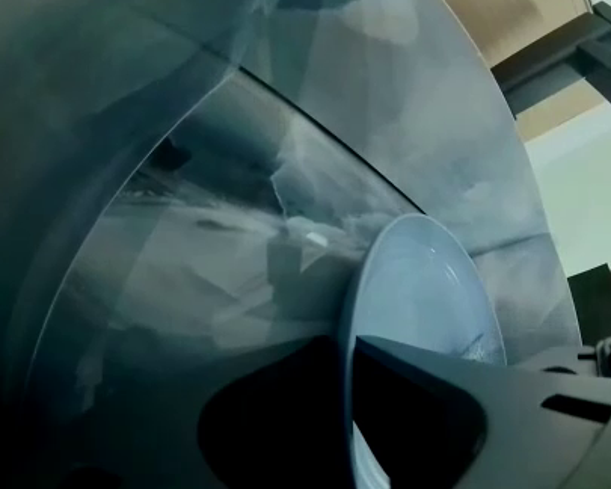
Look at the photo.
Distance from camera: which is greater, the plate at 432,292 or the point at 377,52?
plate at 432,292
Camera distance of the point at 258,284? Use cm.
10.5
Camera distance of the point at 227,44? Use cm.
9.7
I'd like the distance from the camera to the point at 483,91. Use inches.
4.5
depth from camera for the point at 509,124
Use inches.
5.0
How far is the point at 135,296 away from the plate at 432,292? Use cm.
21.2
